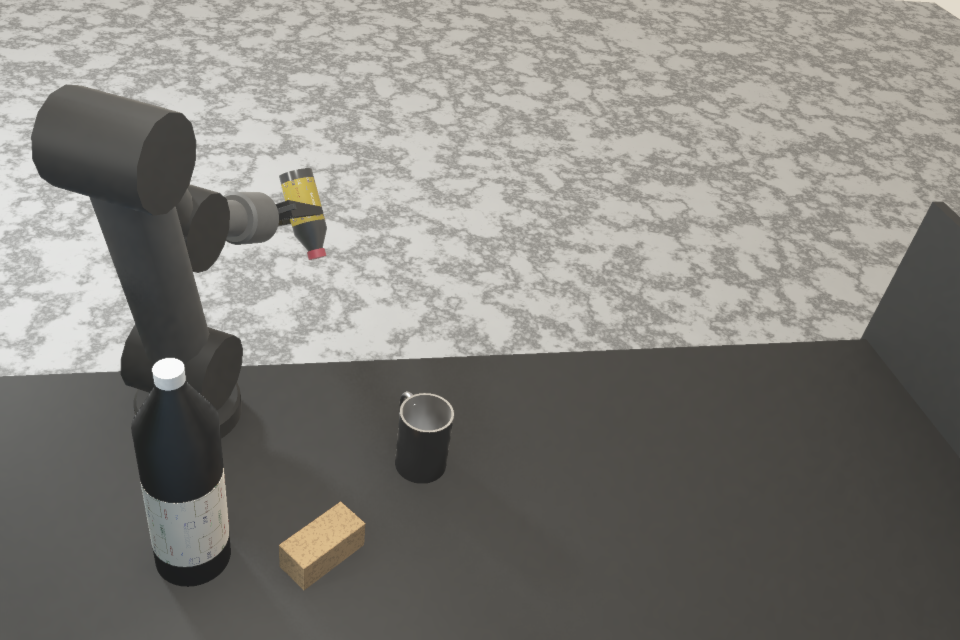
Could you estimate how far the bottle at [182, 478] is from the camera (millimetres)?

926mm

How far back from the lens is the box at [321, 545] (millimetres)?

1060mm

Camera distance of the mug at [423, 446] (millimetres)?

1161mm

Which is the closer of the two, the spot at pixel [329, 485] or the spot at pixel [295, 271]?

the spot at pixel [329, 485]

